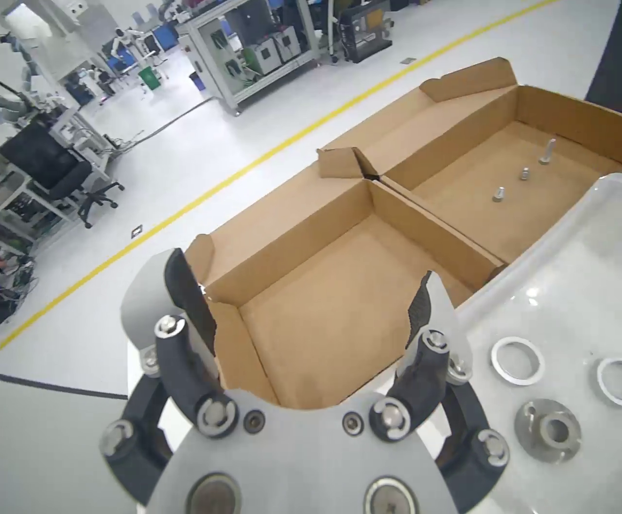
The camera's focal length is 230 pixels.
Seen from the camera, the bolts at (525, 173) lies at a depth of 33.4 cm.
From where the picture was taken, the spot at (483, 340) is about 25.4 cm away.
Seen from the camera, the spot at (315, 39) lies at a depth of 259.9 cm.
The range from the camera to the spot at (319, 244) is 39.4 cm.
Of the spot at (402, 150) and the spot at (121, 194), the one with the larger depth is the spot at (121, 194).
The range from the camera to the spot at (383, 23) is 238.0 cm.
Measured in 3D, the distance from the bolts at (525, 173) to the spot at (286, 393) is 47.5 cm.
